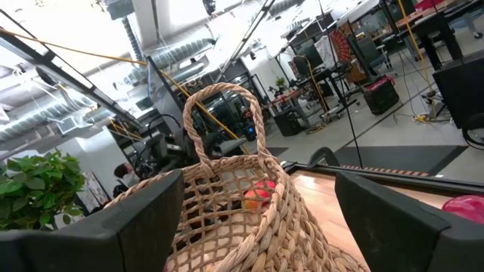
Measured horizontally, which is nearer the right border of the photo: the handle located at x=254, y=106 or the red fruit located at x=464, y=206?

the red fruit

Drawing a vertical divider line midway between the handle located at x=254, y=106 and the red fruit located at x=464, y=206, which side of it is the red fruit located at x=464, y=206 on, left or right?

right

